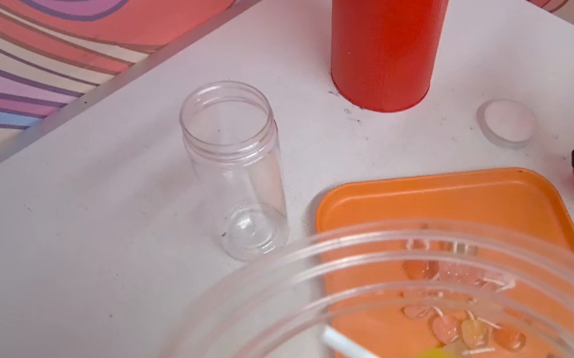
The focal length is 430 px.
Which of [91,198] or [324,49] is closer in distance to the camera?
[91,198]

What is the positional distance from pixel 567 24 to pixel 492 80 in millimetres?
170

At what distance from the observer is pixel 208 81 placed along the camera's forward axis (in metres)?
0.475

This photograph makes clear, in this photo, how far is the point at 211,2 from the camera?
1.829 ft

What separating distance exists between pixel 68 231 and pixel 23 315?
0.217 ft

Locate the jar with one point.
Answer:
[409, 270]

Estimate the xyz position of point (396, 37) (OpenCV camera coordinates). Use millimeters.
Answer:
(99, -115, 387)

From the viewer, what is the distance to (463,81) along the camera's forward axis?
18.32 inches

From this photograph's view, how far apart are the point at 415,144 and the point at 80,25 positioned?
0.322 metres

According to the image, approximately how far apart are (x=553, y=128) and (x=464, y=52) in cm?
13.7

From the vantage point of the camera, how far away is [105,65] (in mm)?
500

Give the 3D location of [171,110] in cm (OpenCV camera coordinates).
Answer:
(-10.0, -5.6, 45.4)

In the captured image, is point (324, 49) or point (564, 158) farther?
point (324, 49)

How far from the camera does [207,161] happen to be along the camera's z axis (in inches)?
10.74

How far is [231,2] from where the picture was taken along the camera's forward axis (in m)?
0.577

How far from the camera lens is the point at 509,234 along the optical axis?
1.101ft

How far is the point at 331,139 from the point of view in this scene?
1.385 ft

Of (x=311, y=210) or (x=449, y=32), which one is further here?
(x=449, y=32)
